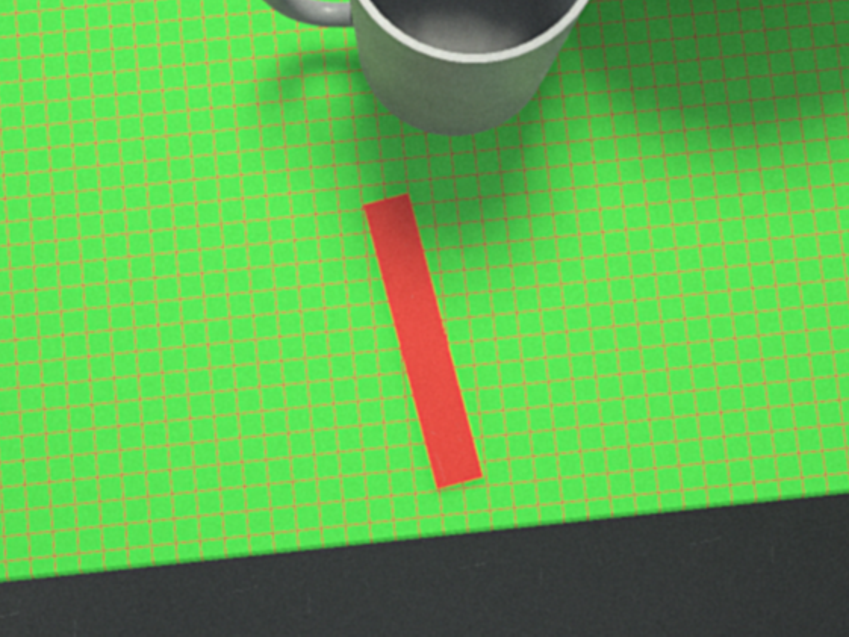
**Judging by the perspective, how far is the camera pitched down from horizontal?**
88 deg

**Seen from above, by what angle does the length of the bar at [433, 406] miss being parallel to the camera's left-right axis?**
75 deg

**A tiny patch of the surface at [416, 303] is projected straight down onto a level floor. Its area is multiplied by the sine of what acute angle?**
90 deg

